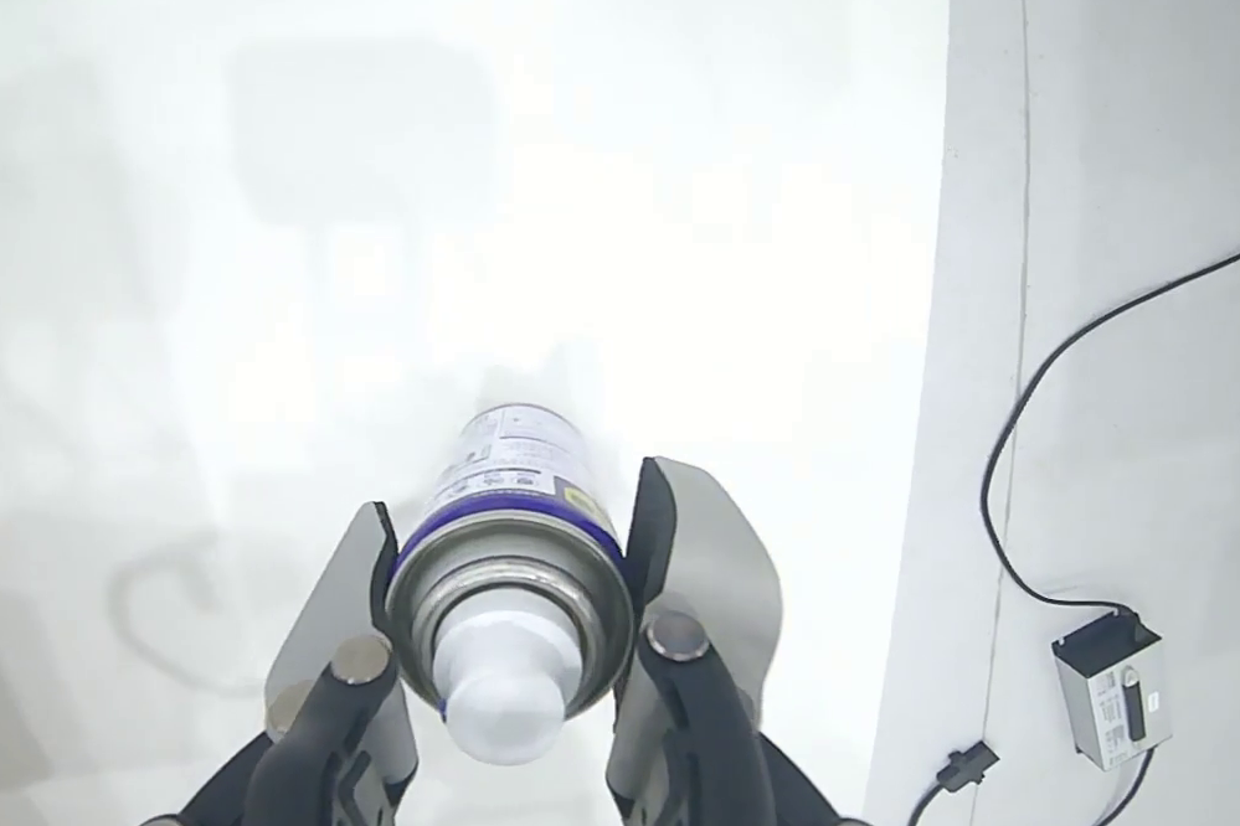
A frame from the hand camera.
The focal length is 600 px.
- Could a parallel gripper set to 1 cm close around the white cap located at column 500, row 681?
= No
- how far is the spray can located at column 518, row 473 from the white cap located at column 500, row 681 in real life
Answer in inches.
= 1.6
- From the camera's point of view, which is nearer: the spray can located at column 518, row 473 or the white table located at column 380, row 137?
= spray can
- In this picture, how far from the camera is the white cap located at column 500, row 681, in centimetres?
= 7.7
